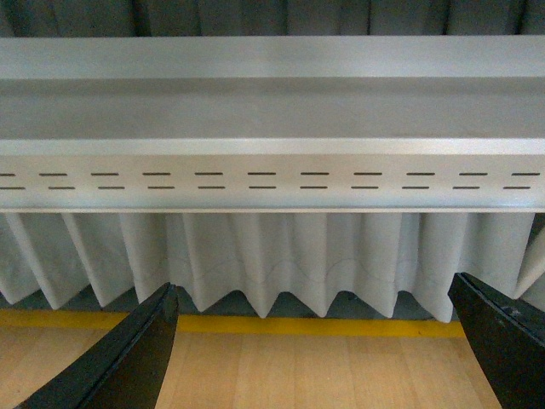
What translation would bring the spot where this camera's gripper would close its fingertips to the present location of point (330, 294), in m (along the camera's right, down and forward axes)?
(0.124, 0.173, 0.673)

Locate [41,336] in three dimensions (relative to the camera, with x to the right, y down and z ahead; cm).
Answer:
(-52.6, 29.2, 76.3)

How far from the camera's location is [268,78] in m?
0.542

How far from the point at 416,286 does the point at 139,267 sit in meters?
0.633

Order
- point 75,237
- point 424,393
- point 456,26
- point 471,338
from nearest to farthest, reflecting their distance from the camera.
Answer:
point 471,338 < point 456,26 < point 424,393 < point 75,237

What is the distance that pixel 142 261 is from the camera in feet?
2.470

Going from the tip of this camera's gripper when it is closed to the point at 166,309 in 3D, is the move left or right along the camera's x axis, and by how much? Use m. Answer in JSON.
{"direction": "left", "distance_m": 0.036}

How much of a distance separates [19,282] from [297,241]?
0.646 metres

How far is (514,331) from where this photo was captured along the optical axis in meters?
0.076

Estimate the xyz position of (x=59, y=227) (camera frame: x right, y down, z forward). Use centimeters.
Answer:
(-53.7, 4.6, 84.6)

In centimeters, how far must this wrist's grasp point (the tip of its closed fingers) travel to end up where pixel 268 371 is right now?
69.2

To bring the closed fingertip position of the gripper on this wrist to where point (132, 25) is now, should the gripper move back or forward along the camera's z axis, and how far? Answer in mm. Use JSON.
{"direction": "forward", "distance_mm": 468}

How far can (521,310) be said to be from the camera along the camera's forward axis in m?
0.077

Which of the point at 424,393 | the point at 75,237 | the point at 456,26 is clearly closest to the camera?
the point at 456,26

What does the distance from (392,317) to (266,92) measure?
59.0 centimetres

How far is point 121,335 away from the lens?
7.5cm

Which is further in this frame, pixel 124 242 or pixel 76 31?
pixel 124 242

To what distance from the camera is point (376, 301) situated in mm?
752

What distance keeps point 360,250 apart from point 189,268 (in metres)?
0.407

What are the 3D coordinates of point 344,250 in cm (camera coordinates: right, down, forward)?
(16.9, 9.8, 80.0)

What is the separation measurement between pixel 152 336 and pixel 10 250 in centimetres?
100.0

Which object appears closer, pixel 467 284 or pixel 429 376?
pixel 467 284

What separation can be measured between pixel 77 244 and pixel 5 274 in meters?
0.180

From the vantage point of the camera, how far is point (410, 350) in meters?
0.747

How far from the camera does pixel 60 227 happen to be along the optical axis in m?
0.849

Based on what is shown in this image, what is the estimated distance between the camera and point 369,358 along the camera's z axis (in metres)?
0.733
